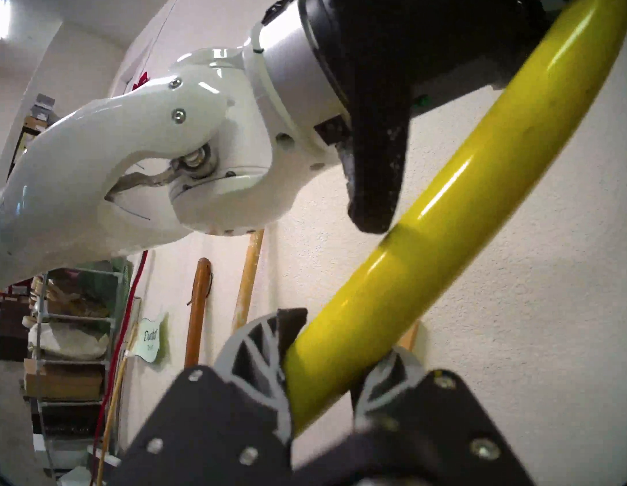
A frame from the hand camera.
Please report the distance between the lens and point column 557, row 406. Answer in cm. Approximately 25.2 cm.
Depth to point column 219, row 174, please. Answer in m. Approximately 0.137 m.
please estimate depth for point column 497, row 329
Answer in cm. Approximately 30.6 cm.
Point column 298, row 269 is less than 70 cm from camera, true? Yes.
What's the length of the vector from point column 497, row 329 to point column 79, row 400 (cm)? Approximately 136.8 cm.
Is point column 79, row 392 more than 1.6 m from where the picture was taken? No.
